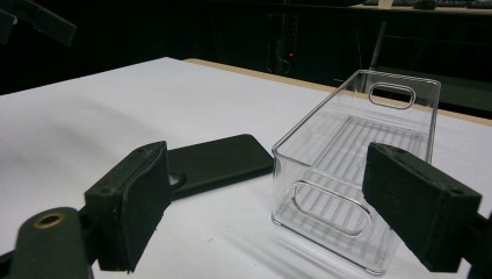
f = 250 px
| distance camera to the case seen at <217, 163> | 28 cm. |
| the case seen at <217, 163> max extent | 11 cm. |
